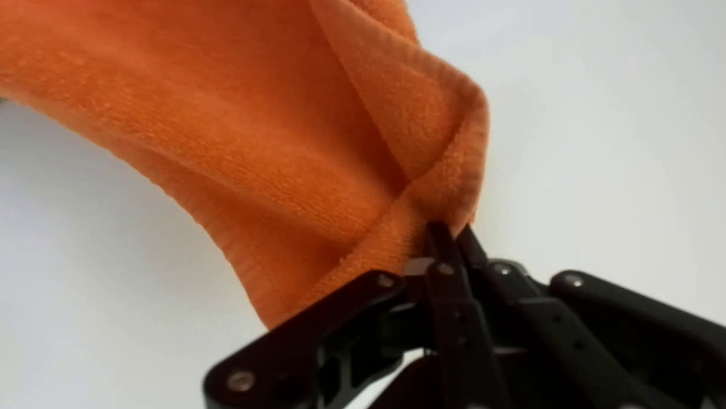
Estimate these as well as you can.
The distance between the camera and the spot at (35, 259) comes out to 46 cm.
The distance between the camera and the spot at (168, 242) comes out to 45 cm.
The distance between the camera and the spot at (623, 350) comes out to 11 cm.
